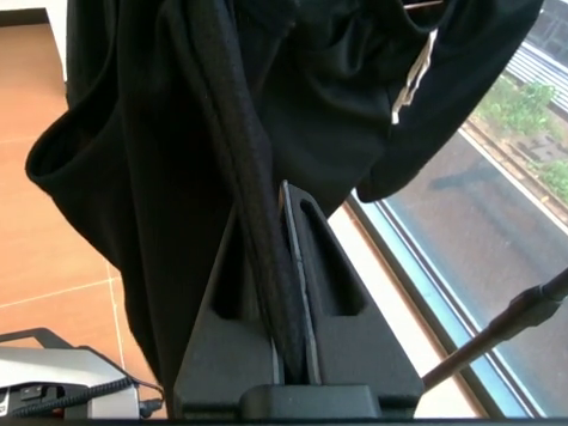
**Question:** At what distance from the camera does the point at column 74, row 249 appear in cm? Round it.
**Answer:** 125 centimetres

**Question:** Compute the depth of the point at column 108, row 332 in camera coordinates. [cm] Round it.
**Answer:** 110 centimetres

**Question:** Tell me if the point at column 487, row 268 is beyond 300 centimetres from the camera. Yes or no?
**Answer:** no

